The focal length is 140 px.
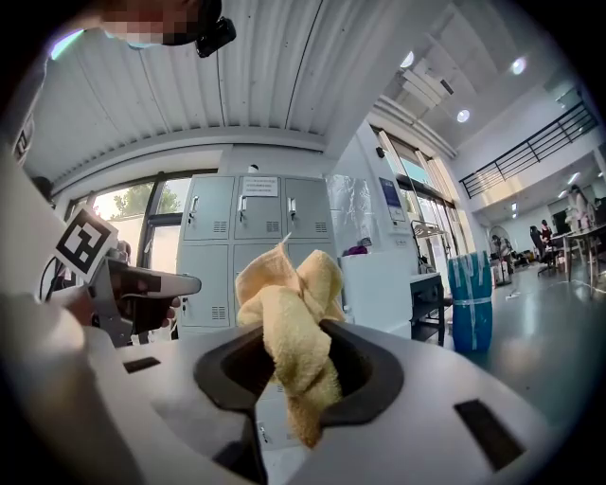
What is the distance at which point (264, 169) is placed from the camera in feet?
4.469

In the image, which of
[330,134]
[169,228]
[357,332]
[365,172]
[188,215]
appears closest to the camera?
[357,332]

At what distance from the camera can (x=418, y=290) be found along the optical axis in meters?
1.034

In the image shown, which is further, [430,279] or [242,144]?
[242,144]

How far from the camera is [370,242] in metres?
0.922

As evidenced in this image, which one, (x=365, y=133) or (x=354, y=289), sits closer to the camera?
(x=354, y=289)

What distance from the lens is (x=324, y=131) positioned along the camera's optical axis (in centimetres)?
151.5

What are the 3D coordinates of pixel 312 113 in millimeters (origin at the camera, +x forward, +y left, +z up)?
(1265, -114, 1498)

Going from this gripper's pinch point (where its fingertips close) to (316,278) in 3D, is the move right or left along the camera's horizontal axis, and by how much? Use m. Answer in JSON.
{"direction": "right", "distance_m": 0.018}

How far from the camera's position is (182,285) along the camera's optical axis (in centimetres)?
15.8

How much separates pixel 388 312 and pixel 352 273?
0.357 m

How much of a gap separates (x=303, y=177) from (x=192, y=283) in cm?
92.6

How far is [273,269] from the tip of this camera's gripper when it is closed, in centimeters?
3.9

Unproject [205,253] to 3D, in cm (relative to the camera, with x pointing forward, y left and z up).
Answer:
(65.3, 49.7, -3.7)

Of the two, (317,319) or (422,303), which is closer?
(317,319)

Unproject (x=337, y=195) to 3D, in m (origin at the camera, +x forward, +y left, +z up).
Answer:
(1.024, -0.261, 0.380)

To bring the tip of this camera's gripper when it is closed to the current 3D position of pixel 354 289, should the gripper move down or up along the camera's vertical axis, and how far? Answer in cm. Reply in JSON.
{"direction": "down", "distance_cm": 18.1}

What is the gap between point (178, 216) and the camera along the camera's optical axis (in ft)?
3.673

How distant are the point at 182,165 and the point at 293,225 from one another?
5.328ft

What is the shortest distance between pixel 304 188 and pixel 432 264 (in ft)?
9.615

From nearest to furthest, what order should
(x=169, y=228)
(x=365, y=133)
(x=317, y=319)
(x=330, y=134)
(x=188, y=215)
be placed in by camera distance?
(x=317, y=319) → (x=188, y=215) → (x=169, y=228) → (x=330, y=134) → (x=365, y=133)

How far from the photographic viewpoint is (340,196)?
40.48 inches

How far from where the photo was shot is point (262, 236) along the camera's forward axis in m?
0.753

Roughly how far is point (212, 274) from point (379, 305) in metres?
0.927

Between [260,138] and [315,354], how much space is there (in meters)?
1.855

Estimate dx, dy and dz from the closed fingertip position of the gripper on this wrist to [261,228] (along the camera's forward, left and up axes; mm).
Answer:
(655, 217, 149)

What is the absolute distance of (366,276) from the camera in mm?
770
